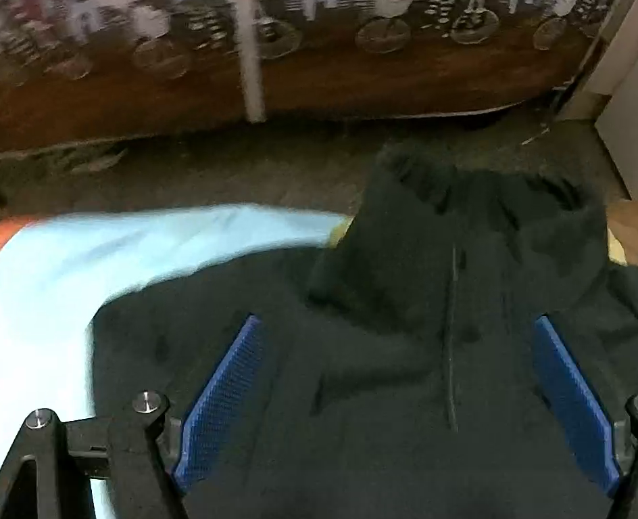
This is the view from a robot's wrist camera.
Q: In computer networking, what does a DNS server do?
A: A DNS server translates domain names into IP addresses.
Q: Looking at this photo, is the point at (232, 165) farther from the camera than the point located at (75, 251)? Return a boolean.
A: true
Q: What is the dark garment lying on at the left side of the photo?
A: On the left it is lying on a pale blue fabric.
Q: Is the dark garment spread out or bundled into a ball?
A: The dark garment is spread out.
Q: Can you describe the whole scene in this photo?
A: A dark garment with a high collar lies spread out, partly over a pale blue fabric. Two black gripper fingers with blue textured pads reach in from the lower left and right. Behind the garment there is a dim gap and a brown surface with a patterned, lacy-looking covering.
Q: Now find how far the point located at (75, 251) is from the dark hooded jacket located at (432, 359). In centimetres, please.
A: 29.9 cm
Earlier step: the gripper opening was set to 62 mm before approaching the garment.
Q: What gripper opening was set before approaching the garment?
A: The gripper opening was set to 62 mm.
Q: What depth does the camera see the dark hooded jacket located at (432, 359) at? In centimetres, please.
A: 27.4 cm
